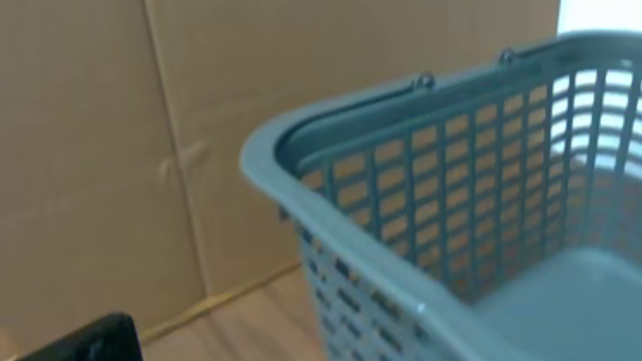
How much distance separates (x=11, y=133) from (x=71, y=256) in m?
0.124

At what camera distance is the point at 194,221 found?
0.587 metres

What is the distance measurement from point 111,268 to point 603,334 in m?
0.461

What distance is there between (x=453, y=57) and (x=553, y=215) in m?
0.243

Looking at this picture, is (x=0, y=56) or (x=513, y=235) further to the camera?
(x=513, y=235)

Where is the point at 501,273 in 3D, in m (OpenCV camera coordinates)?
(0.187, 0.097, 0.565)

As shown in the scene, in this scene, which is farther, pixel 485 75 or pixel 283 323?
pixel 283 323

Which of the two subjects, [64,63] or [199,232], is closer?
[64,63]

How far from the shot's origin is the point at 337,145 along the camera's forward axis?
0.394 m

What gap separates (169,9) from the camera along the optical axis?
0.487m

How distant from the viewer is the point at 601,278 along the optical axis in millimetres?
563

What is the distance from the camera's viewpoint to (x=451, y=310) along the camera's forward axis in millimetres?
206

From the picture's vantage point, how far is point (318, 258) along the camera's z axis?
1.093 ft

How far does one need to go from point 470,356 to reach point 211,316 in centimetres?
47.8

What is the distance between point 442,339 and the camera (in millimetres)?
202

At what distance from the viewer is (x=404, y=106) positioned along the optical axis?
41.8 cm

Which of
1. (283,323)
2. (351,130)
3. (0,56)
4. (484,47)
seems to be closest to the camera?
(351,130)

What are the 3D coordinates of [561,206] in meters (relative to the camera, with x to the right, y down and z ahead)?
(0.260, 0.029, 0.577)

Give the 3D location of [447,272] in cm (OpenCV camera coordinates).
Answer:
(11.9, 8.5, 51.7)

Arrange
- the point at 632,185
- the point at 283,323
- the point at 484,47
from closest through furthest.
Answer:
1. the point at 632,185
2. the point at 283,323
3. the point at 484,47

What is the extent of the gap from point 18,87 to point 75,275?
178 mm

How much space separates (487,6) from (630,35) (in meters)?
0.230

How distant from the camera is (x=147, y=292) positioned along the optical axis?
590 mm
